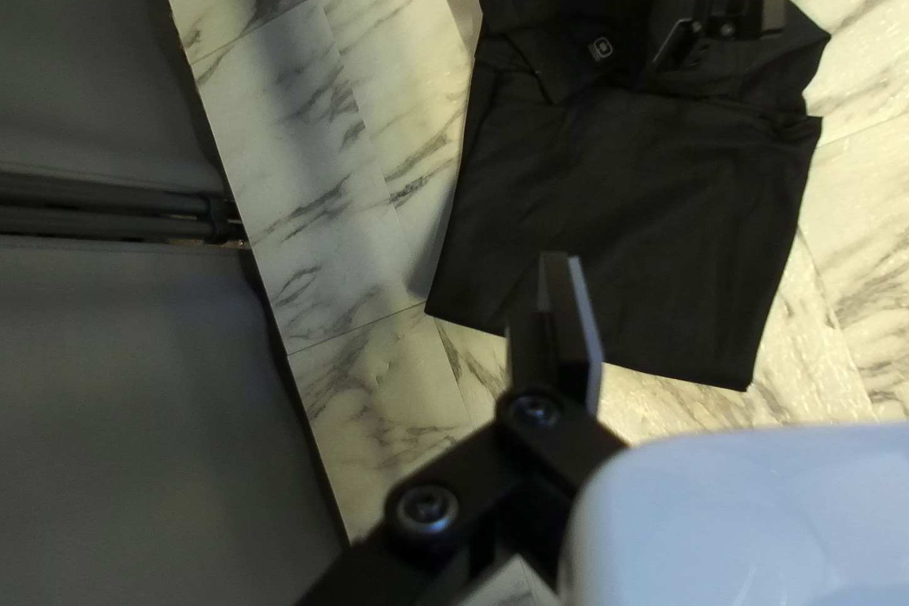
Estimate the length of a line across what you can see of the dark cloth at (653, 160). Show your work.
Physical size ≈ 27.4 cm
Edges: (467, 115), (800, 197)
Size in pixels = sqrt((800 - 467)^2 + (197 - 115)^2) = 343 px
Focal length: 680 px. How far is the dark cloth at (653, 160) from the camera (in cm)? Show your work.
Depth = focal length * physical size / size in pixels = 680 * 27.4 / 343 = 54.3 cm
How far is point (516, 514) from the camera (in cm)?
10.0
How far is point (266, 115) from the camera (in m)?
0.65
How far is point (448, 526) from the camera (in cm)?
9.0
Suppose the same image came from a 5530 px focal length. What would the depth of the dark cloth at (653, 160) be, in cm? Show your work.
Depth = focal length * physical size / size in pixels = 5530 * 27.4 / 343 = 441.8 cm
